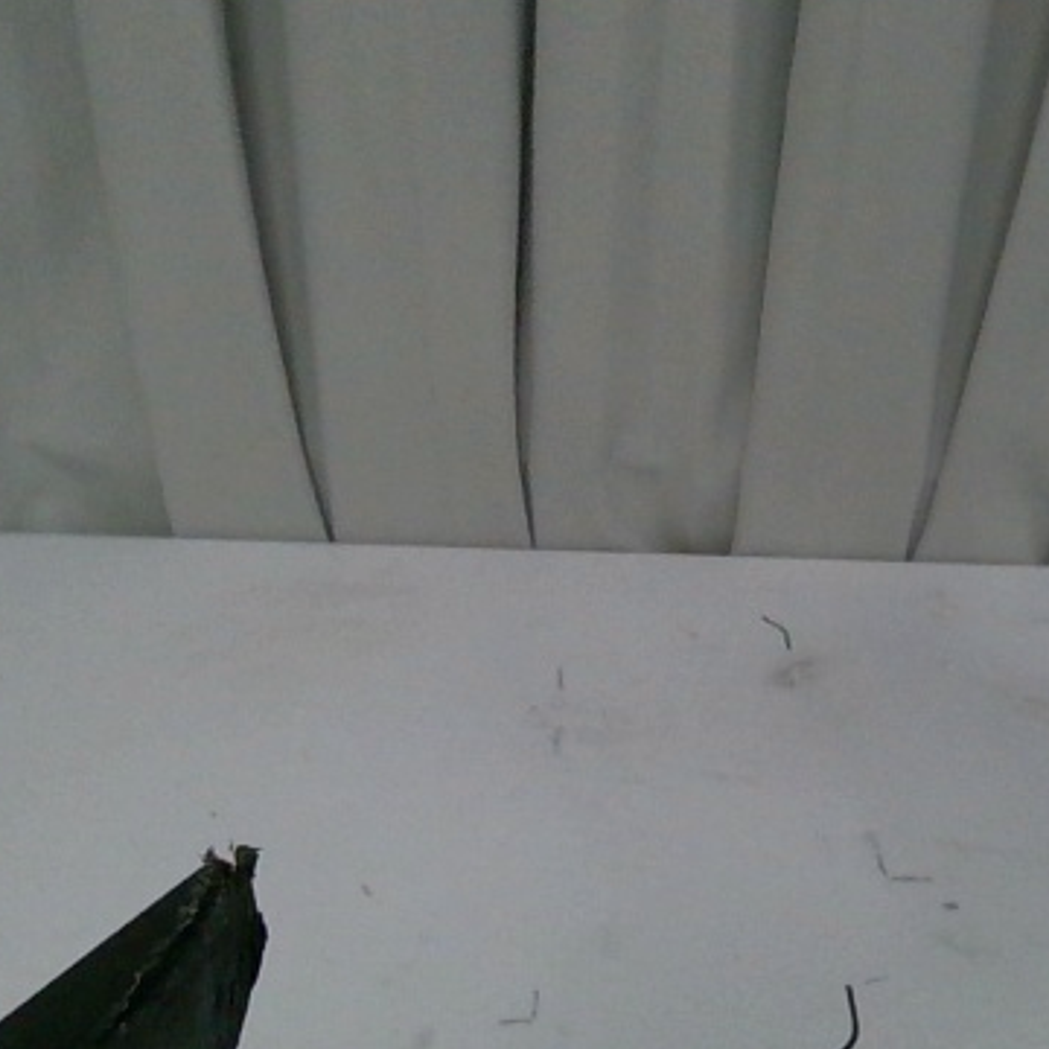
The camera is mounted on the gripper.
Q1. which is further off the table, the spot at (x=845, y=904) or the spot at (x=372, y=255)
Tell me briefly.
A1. The one that's higher is the spot at (x=372, y=255).

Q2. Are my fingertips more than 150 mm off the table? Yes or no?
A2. yes

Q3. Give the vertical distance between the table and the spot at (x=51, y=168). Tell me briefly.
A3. Relative to the table, the height of the spot at (x=51, y=168) is 221 mm.

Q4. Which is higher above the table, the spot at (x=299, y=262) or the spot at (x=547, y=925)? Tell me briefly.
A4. Of the spot at (x=299, y=262) and the spot at (x=547, y=925), the spot at (x=299, y=262) is higher.

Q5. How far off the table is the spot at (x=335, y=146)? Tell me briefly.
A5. The spot at (x=335, y=146) is 238 mm above the table.

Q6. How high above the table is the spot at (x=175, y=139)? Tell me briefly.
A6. Measured up from the table, the spot at (x=175, y=139) is at 240 mm.

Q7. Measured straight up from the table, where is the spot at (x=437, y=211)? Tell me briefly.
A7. Measured up from the table, the spot at (x=437, y=211) is at 208 mm.

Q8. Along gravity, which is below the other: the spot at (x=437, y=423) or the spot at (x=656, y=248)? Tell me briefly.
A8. Of the spot at (x=437, y=423) and the spot at (x=656, y=248), the spot at (x=437, y=423) is lower.

